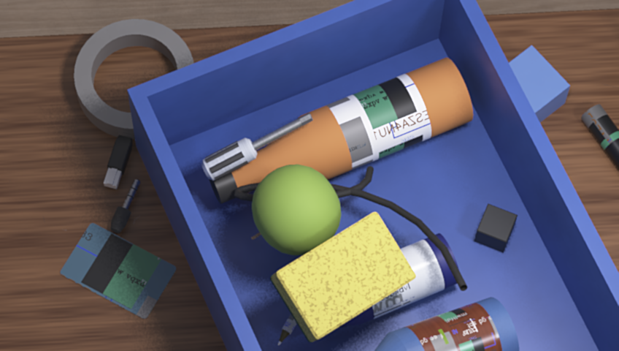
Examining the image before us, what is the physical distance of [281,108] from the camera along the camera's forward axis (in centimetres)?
189.0

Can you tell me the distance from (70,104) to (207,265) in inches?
10.30

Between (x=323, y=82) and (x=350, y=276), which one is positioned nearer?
(x=350, y=276)

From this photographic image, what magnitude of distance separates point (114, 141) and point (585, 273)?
43.1 centimetres

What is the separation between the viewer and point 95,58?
1.88 m

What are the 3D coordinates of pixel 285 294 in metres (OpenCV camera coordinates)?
(-0.020, 0.095, 1.716)

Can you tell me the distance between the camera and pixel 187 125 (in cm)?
185.3

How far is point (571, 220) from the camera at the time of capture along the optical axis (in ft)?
5.70

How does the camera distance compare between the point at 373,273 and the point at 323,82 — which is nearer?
the point at 373,273

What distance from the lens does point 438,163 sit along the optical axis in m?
1.87

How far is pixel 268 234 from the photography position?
5.720 feet

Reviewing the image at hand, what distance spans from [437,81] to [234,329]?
301 millimetres

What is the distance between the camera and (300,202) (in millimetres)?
1728

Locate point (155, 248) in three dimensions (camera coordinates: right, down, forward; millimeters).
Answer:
(-133, 63, 1842)

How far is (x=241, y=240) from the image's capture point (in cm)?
184.3

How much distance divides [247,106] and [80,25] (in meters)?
1.07
